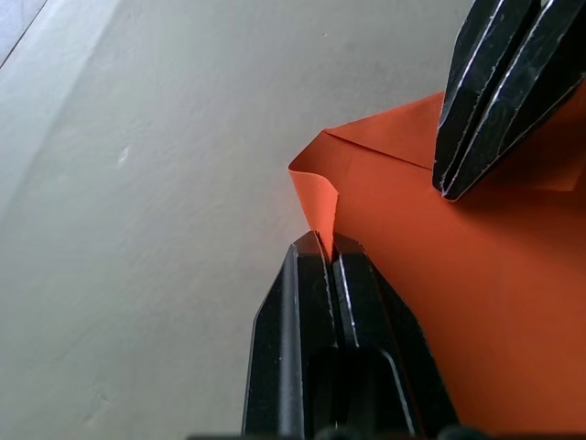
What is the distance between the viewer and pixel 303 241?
3.45 inches

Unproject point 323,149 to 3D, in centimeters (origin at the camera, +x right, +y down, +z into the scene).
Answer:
(1.1, -2.4, 12.5)

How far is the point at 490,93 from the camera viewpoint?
0.294 feet

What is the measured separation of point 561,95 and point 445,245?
45 mm

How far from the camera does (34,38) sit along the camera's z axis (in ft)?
0.701

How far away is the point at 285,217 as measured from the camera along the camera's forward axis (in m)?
0.116

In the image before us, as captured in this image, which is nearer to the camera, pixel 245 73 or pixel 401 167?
pixel 401 167

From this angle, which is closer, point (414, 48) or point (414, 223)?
point (414, 223)

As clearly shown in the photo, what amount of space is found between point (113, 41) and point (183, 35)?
1.71 inches

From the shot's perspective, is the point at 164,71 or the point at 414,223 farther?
the point at 164,71

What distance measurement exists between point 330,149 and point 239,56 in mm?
76

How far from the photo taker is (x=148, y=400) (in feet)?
0.323

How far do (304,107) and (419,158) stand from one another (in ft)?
0.163

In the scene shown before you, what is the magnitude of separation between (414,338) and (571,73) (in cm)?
7.1

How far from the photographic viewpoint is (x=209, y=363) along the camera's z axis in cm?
9.9

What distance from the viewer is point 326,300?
6.5 cm

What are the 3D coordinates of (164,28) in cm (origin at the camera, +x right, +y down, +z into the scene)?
(-6.8, -10.1, 19.1)

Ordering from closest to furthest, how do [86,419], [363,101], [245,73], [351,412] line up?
[351,412] < [86,419] < [363,101] < [245,73]

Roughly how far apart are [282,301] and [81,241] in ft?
0.324

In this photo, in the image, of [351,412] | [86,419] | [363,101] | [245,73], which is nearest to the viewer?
[351,412]

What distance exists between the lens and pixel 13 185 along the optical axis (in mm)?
156

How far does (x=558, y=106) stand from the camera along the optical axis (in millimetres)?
85

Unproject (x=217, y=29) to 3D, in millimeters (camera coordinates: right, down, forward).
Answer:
(-37, -94, 181)
